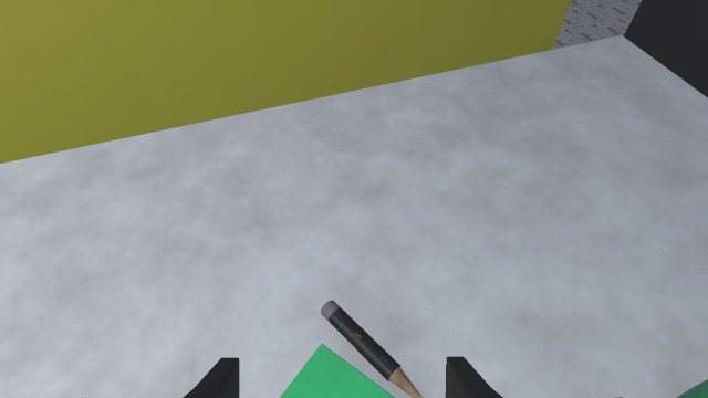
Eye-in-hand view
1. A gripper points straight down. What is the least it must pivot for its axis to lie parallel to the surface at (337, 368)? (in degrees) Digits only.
90
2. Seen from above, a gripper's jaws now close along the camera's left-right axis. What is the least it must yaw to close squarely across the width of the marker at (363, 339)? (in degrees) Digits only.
44
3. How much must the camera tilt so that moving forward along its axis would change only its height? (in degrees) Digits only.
39
